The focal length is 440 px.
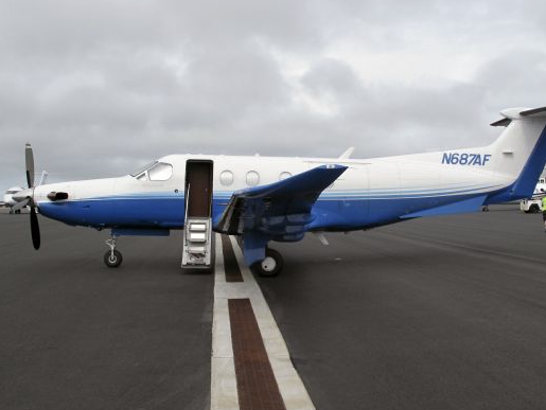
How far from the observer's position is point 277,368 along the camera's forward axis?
413 cm

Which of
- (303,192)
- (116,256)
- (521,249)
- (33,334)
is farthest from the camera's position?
(521,249)

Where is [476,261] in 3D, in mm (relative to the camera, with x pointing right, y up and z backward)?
(5209, -1436, -11253)

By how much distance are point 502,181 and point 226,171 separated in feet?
24.8

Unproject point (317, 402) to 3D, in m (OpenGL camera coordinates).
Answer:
(0.34, -1.48, -3.39)

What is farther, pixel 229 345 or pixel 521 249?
pixel 521 249

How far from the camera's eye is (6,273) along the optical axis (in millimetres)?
9514

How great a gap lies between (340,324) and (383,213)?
5.98 metres

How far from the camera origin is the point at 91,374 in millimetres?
3999

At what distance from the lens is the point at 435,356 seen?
4.41 m

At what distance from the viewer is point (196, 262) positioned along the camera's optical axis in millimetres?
8911

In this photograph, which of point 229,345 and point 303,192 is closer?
point 229,345

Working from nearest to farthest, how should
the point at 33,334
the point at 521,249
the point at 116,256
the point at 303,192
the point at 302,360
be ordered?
the point at 302,360
the point at 33,334
the point at 303,192
the point at 116,256
the point at 521,249

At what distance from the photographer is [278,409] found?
3271mm

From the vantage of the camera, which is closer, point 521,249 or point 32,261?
point 32,261

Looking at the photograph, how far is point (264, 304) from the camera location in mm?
6786

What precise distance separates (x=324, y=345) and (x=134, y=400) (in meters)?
2.08

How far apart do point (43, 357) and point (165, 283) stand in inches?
159

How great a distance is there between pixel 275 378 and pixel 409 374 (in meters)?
1.19

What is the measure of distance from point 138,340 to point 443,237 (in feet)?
50.1

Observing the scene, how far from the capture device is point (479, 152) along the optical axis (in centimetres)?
1229

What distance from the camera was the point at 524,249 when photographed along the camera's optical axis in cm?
1355

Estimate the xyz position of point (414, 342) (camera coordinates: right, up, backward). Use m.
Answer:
(1.54, -1.50, -4.84)
